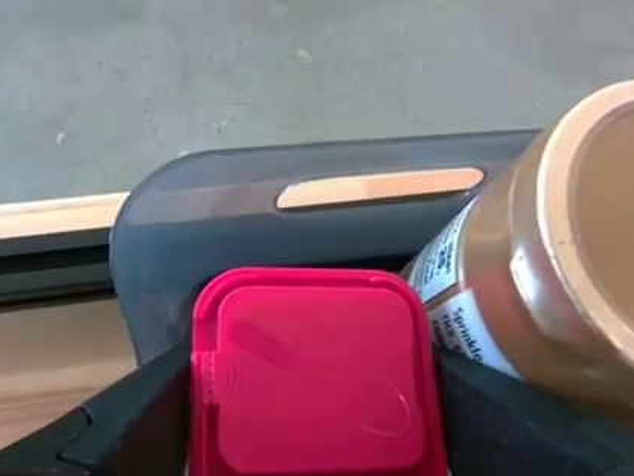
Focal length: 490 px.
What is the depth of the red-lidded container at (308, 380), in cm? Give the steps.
Real size ≈ 4.6 cm
Opposite edges: (191, 408), (439, 408)
Size in the image = 439 − 191 = 248 px
Distance from the camera = focal length × real size ÷ size in the image = 490 × 4.6 ÷ 248 = 9.1 cm
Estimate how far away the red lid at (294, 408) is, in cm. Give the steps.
Real size ≈ 4.6 cm
Opposite edges: (192, 408), (439, 408)
Size in the image = 439 − 192 = 247 px
Distance from the camera = focal length × real size ÷ size in the image = 490 × 4.6 ÷ 247 = 9.1 cm
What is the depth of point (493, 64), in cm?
139.1
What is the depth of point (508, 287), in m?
0.08
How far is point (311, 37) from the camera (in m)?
1.35
